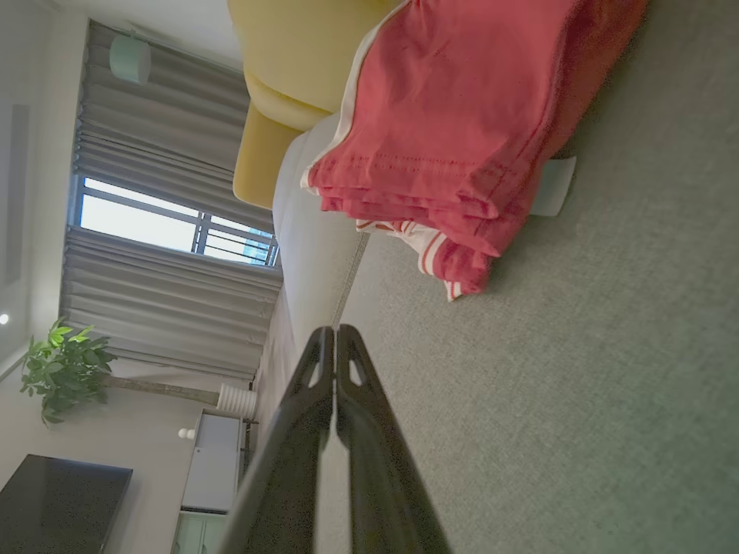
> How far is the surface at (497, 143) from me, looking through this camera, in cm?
16.4
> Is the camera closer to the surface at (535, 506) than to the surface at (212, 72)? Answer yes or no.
Yes
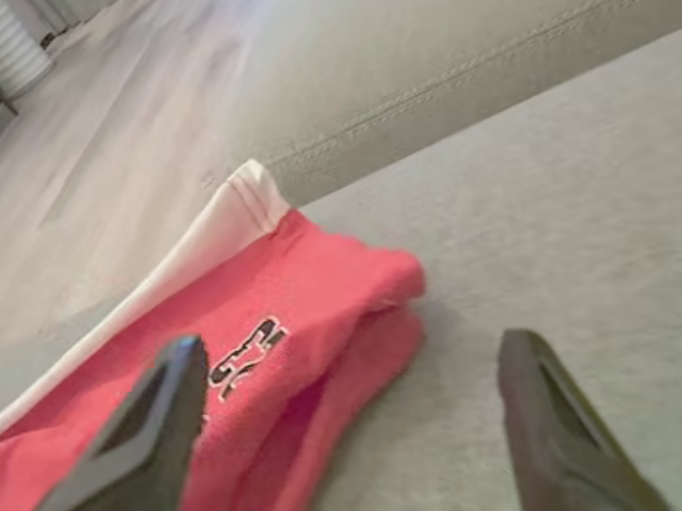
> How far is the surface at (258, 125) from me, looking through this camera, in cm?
53.3
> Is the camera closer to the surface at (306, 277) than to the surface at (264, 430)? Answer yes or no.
No
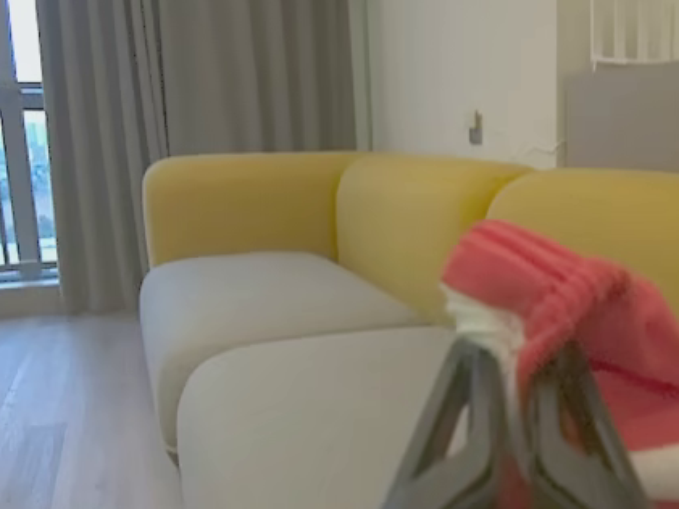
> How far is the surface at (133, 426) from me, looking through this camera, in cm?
215.7
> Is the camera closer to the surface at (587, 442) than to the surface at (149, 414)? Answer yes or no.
Yes
